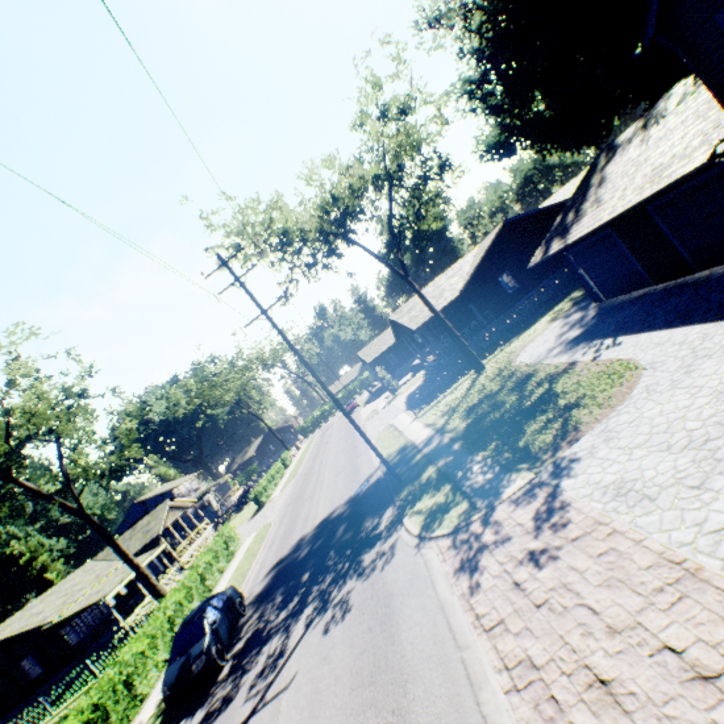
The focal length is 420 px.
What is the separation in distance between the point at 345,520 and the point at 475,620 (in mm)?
11528

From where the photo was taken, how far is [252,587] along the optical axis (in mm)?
19437

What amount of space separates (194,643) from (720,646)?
48.9ft

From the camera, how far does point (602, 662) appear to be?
17.2ft

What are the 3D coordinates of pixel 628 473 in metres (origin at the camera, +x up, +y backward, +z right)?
(-2.19, -8.22, 5.23)

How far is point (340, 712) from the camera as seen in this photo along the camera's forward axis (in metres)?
7.81

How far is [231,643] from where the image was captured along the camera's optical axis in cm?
1507

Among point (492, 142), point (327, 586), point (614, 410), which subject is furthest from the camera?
point (492, 142)

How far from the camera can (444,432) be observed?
1950 cm

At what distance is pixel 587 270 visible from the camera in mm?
20073

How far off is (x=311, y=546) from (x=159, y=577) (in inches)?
1199

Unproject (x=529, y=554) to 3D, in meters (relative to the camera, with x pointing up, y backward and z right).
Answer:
(-3.70, -7.98, 3.22)

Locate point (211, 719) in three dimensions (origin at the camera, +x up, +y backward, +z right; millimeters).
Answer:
(-9639, -11045, -4066)

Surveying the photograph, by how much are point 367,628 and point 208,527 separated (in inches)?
1868

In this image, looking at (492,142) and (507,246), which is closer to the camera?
(507,246)

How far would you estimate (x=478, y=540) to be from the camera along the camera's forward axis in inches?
381

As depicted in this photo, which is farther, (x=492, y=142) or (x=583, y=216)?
(x=492, y=142)

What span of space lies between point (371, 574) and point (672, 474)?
8.11 m

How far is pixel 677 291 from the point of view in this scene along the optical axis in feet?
48.9

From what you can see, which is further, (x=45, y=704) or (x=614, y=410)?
(x=45, y=704)

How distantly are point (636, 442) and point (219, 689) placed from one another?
1342 centimetres

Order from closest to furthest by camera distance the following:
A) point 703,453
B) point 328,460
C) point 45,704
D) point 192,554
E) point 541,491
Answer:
1. point 703,453
2. point 541,491
3. point 45,704
4. point 328,460
5. point 192,554

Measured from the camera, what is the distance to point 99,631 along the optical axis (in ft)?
101
